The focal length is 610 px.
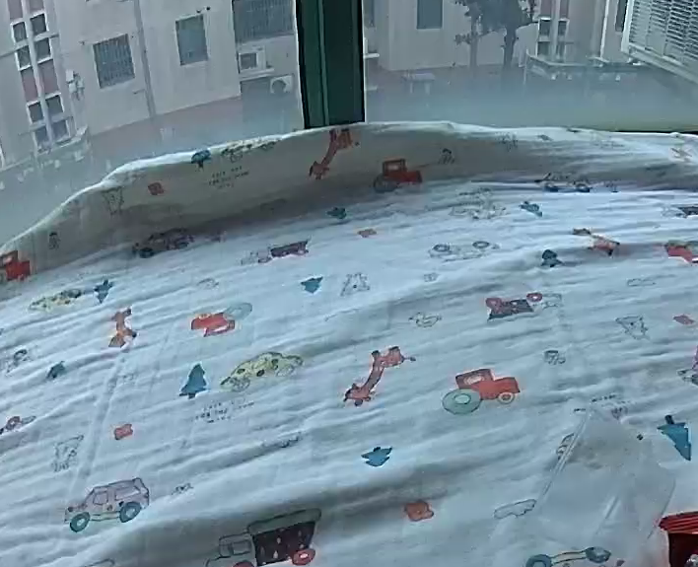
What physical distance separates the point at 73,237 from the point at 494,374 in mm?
401

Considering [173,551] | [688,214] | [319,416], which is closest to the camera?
[173,551]

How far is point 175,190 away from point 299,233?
122 millimetres

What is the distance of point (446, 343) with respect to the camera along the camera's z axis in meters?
0.375

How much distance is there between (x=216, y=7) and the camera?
50.8 cm

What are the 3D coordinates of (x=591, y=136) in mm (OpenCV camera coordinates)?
(245, -167, 600)

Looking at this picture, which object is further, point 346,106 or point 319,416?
point 346,106

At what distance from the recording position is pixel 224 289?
18.11 inches

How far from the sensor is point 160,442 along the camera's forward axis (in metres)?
0.332

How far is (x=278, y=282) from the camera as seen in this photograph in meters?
0.459

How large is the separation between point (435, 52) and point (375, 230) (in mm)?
206

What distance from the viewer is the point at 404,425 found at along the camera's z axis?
318 millimetres

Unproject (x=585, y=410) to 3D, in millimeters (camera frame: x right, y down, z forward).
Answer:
(130, 68, 311)

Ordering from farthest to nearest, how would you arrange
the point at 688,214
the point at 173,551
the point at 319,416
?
the point at 688,214, the point at 319,416, the point at 173,551

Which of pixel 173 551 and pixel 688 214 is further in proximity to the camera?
pixel 688 214

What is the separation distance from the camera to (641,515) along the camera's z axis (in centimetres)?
24.8

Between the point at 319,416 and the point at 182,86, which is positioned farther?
the point at 182,86

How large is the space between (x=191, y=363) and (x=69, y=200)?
0.251 metres

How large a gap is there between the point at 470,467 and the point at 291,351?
0.144 meters

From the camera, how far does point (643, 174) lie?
571 millimetres

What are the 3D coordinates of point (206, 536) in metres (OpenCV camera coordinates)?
(-0.071, 0.114, 0.263)

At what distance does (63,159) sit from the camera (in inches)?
21.39

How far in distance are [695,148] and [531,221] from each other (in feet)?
0.905
